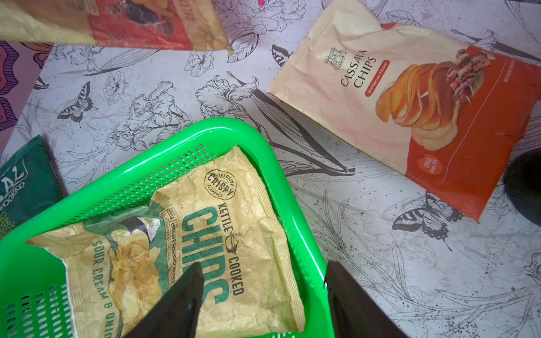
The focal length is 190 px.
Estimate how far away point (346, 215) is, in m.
0.25
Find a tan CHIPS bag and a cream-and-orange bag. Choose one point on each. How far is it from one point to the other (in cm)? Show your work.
Tan CHIPS bag: at (207, 221), depth: about 26.1 cm
Cream-and-orange bag: at (429, 101), depth: about 24.1 cm
Difference in the image plane: about 32.4 cm
Depth difference = 26.1 - 24.1 = 2.0 cm
Straight-line distance = sqrt(difference in the image plane^2 + depth difference^2) = sqrt(32.4^2 + 2.0^2) = 32.5 cm
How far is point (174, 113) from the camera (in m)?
0.33
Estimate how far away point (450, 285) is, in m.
0.22
